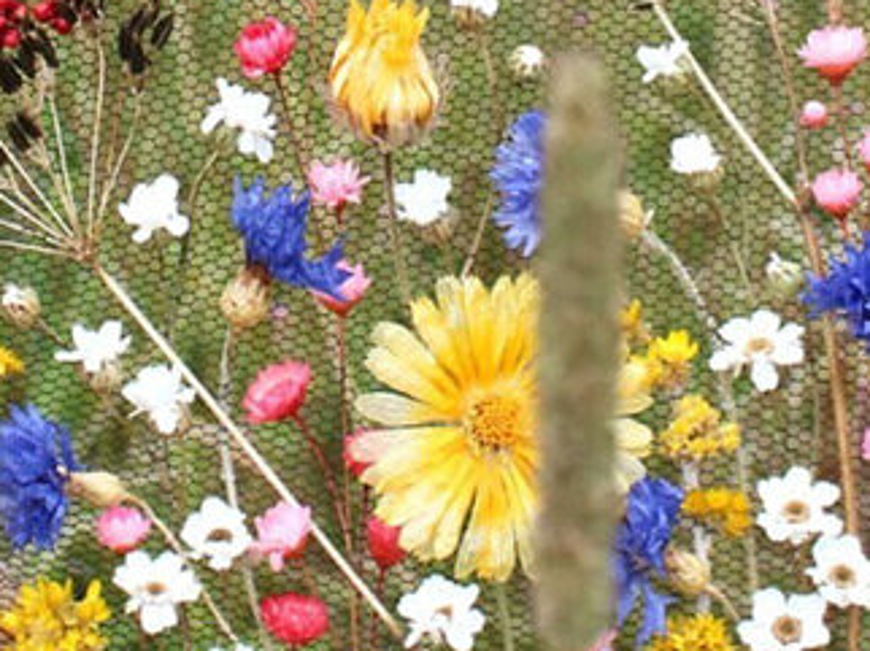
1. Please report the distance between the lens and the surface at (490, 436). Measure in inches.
That's 14.5 inches.
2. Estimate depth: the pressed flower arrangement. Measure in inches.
Maybe 15.7 inches.
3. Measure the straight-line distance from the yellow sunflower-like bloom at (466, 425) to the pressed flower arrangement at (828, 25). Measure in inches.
Best guess: 2.6 inches.
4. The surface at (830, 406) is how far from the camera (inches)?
15.2 inches.
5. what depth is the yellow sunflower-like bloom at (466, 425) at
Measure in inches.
Somewhere near 14.5 inches.
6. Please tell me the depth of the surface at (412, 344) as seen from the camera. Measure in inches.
About 14.5 inches from the camera.
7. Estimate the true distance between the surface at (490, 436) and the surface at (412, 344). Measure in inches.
Approximately 0.5 inches.
